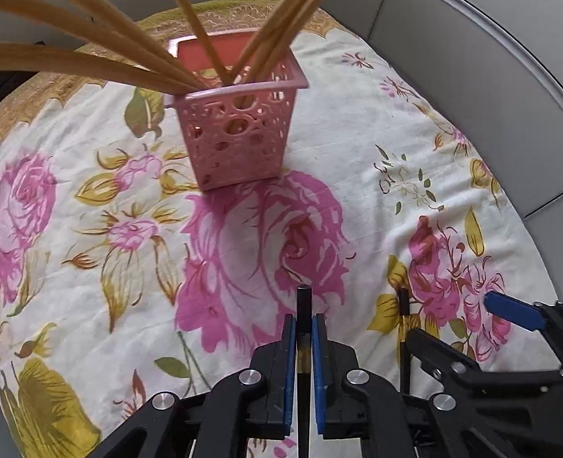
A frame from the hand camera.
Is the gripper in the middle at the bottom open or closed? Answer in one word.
Closed
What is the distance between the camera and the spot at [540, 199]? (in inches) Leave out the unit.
18.1
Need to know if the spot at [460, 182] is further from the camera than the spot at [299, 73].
Yes.
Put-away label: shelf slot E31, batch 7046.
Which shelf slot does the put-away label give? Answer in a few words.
Slot E31
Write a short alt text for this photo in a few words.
Gripper over a floral cloth with a pink basket
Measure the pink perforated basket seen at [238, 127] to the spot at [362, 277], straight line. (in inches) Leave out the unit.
5.4
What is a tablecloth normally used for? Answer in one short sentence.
It is used to cover and protect a table.
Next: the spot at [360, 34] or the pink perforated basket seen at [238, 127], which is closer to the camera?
pink perforated basket seen at [238, 127]
